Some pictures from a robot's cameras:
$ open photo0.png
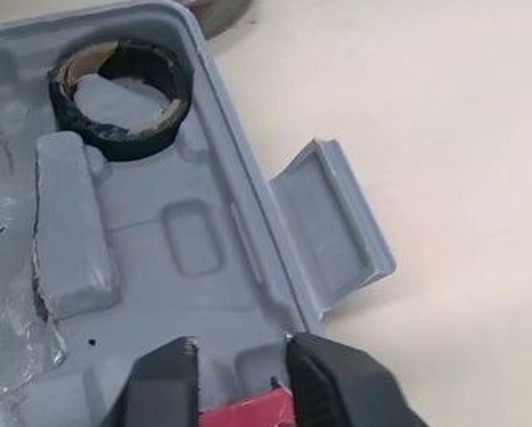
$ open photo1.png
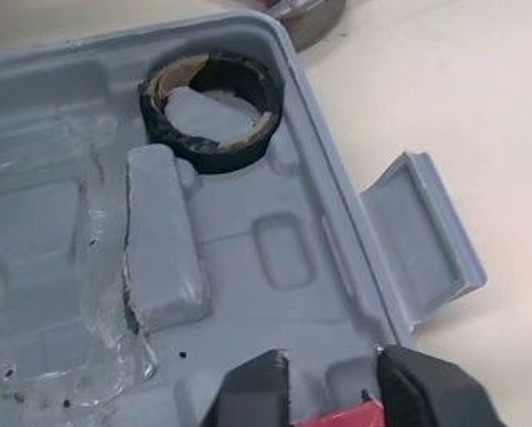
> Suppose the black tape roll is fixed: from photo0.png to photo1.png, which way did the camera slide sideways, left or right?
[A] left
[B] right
[A]
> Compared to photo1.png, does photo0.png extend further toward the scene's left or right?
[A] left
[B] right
[B]
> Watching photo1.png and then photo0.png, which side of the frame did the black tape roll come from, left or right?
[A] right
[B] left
[A]
